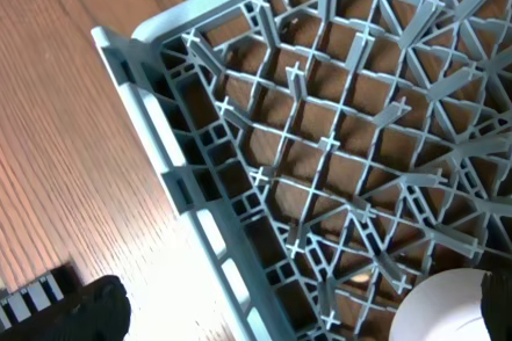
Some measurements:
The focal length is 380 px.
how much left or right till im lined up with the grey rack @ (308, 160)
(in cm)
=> Right: 0.9 cm
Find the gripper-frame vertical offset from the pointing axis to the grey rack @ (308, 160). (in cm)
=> Down: 7.0 cm
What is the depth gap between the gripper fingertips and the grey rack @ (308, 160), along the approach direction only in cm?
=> 22.1 cm
